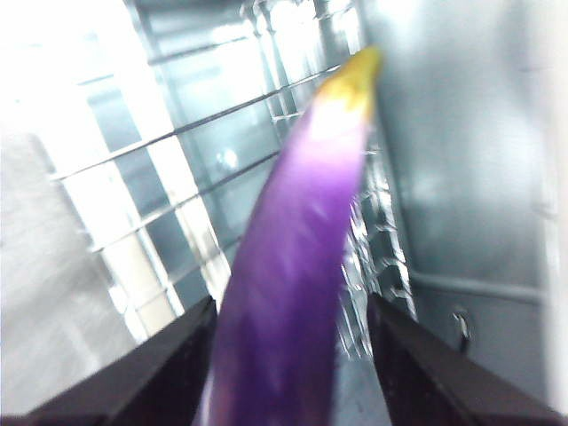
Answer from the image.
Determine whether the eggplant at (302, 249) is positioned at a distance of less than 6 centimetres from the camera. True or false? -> false
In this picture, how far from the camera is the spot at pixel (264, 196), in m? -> around 0.123 metres
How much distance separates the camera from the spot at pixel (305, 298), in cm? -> around 10.5 centimetres
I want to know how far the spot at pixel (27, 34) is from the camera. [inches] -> around 6.5 inches
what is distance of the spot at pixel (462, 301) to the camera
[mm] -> around 333 millimetres
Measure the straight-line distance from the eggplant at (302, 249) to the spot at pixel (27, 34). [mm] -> around 151 millimetres
